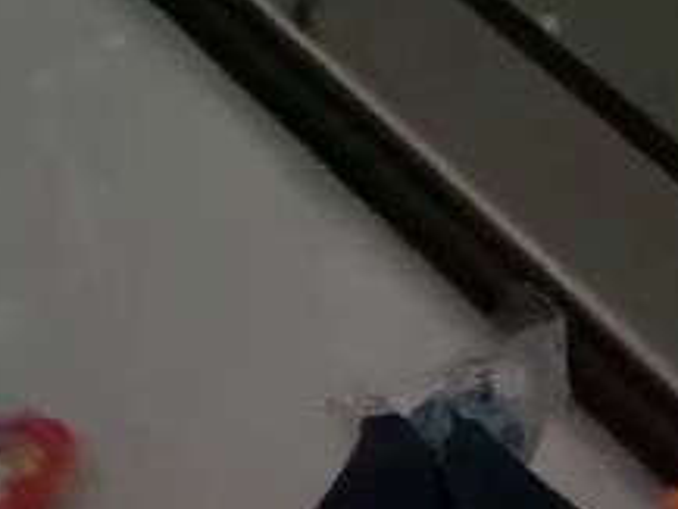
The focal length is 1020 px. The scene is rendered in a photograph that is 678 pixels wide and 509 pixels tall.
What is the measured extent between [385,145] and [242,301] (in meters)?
0.08

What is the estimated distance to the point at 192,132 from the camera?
378 millimetres

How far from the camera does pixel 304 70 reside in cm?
38.5

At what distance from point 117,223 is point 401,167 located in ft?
0.34

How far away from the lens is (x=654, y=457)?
0.34 metres

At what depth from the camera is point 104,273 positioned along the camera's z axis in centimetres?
33.9

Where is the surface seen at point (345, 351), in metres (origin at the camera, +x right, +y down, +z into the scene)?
(0.002, 0.033, 0.343)

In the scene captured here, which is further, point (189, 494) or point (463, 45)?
point (463, 45)

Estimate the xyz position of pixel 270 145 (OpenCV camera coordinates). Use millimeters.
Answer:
(-26, -41, 384)

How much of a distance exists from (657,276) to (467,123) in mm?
364

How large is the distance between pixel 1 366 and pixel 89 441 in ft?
0.12

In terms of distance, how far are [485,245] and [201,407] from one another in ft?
0.38

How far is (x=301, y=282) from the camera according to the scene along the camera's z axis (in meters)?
0.35

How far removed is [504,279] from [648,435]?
71mm

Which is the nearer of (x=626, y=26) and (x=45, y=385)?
(x=45, y=385)

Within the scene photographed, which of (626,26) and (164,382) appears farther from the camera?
(626,26)

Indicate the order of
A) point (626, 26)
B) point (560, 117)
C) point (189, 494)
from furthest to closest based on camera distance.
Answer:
point (626, 26)
point (560, 117)
point (189, 494)

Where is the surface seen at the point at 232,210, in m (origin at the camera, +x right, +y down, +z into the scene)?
(-0.038, -0.015, 0.363)

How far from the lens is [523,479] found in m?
0.09

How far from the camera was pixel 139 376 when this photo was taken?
0.32 meters

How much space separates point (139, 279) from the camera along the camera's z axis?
1.119 ft

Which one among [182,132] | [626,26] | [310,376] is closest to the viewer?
[310,376]

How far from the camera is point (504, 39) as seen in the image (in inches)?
66.23
